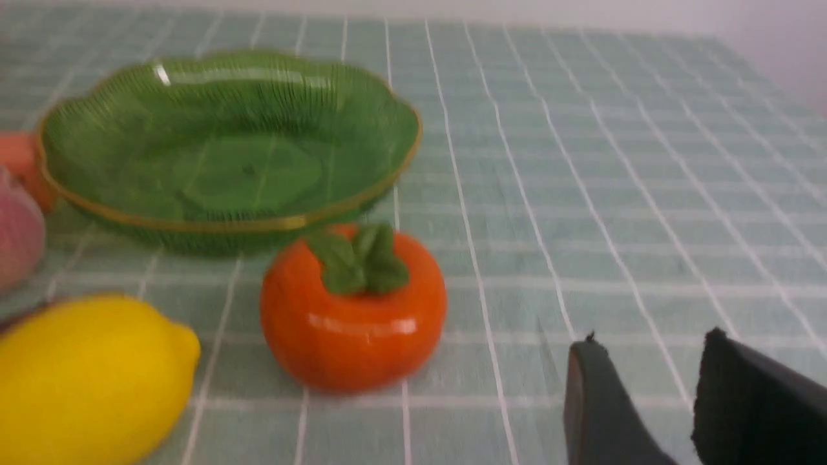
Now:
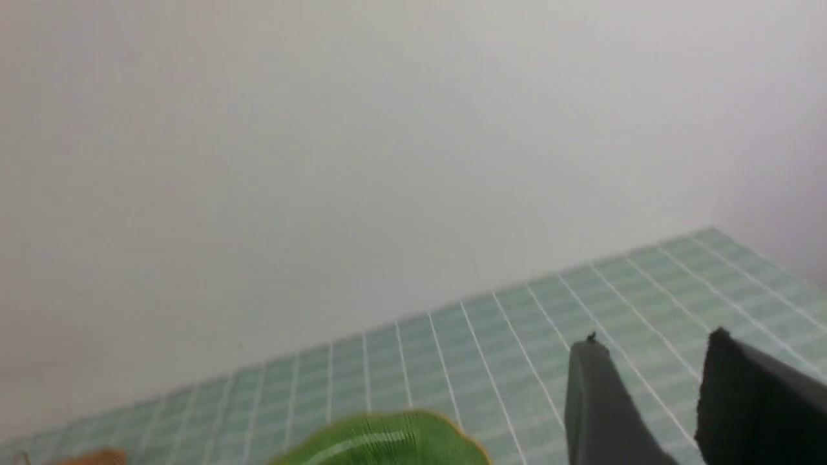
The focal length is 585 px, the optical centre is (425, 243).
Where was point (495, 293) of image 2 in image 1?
[466, 28]
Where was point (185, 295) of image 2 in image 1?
out of view
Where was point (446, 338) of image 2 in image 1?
[400, 45]
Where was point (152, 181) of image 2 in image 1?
out of view
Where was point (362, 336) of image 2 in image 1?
[303, 21]
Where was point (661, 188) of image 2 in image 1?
out of view
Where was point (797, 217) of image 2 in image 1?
[798, 64]
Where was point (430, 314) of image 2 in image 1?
[388, 25]
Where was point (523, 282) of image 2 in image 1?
[500, 27]
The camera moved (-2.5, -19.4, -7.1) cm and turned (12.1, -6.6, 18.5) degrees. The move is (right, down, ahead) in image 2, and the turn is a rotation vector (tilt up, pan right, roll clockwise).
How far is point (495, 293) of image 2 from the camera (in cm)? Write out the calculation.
Match in image 1: (466, 28)
Lens distortion: small
With the camera's turn undone = (466, 28) rotated by (-12.1, 6.6, -18.5) degrees = (481, 145)
Shift in y = 145 − 293 = -148 px
Pixels from centre = 145 − 243 = -98 px
Depth = (focal length × move down − pixels from centre × move ahead) ÷ shift = (585 × (-19.4) − (-98) × (-7.1)) ÷ (-148) = (-11349 − 695.8) ÷ (-148) = -12044.8 ÷ (-148) = 81.4 cm
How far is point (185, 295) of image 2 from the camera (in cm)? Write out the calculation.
Match in image 1: out of view, so can't triangulate
Depth by eye ≈ 73.8 cm
